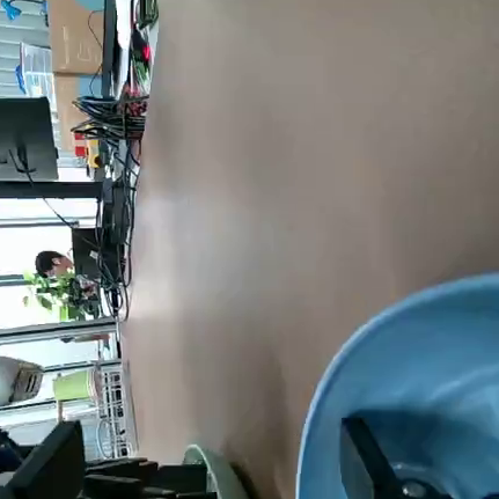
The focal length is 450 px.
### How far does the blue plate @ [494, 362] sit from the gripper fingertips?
Roughly 9.1 cm

